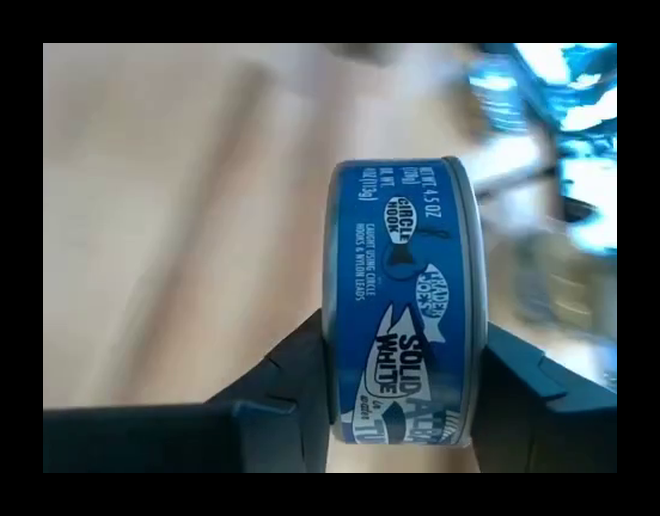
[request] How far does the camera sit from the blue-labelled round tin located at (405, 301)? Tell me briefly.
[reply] Looks like 0.079 meters.
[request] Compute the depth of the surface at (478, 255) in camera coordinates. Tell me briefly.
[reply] Maybe 0.082 meters.
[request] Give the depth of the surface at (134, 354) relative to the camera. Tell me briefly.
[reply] It's about 0.165 meters away.
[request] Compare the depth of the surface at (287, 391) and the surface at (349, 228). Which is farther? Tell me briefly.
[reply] The surface at (349, 228), it's more distant.
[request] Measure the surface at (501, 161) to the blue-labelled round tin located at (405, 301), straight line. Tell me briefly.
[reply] Close to 0.382 meters.
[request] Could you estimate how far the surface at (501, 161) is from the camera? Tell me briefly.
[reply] That's 0.403 meters.
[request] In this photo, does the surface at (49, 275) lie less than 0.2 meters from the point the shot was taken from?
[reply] Yep
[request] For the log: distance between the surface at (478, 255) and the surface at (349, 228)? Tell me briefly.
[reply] Somewhere around 0.029 meters.
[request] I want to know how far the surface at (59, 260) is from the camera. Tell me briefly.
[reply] Somewhere near 0.157 meters.
